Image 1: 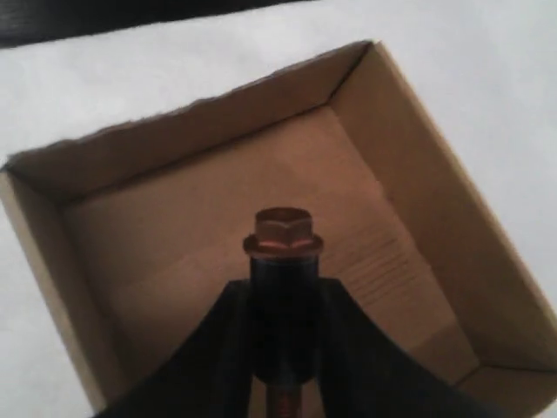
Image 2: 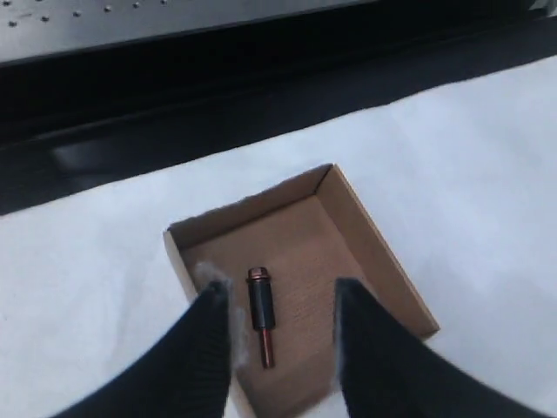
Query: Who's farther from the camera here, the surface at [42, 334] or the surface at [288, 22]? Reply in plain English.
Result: The surface at [288, 22], by depth.
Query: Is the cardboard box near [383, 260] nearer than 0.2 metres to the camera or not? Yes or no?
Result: no
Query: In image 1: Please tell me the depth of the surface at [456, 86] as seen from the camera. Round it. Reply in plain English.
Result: Depth: 0.24 metres.
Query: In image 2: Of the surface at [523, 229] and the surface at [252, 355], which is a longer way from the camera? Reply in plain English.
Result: It's the surface at [523, 229].
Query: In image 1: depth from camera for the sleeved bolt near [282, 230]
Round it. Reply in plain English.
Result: Approximately 0.10 metres.
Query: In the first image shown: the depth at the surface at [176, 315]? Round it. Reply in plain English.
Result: The depth is 0.18 metres.
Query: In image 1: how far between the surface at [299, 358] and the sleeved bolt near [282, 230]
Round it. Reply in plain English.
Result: Approximately 0.03 metres.
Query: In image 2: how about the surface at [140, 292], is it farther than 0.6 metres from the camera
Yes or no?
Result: no
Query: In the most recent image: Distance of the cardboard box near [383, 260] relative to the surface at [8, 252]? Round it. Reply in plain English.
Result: approx 0.29 metres
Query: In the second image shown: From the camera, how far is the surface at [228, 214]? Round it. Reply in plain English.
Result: 0.34 metres.
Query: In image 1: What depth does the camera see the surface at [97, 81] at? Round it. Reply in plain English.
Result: The depth is 0.19 metres.
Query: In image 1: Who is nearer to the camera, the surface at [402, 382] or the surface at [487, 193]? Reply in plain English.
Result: The surface at [402, 382].
